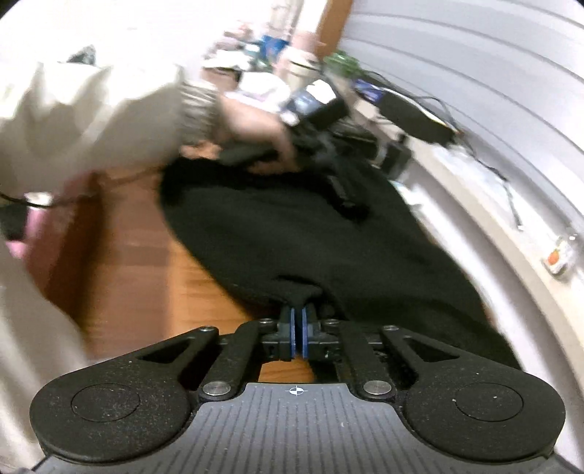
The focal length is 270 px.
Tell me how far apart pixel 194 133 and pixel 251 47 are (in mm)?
915

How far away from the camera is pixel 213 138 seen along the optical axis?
32.3cm

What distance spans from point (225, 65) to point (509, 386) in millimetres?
1302

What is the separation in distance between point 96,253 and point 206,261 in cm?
114.9

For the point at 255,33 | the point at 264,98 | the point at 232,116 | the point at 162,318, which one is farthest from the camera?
the point at 255,33

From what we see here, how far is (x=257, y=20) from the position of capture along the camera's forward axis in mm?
1267

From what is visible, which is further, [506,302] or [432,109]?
[432,109]

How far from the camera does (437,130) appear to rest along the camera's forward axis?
46.2 cm

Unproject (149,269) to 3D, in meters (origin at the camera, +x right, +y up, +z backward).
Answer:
(-0.664, -0.118, -1.055)

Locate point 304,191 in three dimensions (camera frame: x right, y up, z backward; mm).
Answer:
(5, 69, -359)

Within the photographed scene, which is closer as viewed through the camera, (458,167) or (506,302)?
(506,302)

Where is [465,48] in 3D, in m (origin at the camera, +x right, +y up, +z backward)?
(0.366, 0.433, -0.399)

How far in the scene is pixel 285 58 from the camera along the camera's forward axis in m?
0.701

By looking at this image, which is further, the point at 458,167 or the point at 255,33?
the point at 255,33

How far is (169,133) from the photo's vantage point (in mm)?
270

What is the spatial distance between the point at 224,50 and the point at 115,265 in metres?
1.235

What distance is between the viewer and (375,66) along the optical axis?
70.0cm

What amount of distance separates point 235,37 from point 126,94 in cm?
154.5

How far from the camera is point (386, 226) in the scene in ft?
1.151

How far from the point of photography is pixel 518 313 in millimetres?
296

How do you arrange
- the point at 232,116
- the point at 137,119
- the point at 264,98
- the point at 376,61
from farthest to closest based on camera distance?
the point at 376,61
the point at 264,98
the point at 232,116
the point at 137,119

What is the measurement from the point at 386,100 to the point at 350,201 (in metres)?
0.343

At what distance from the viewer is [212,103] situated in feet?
0.925
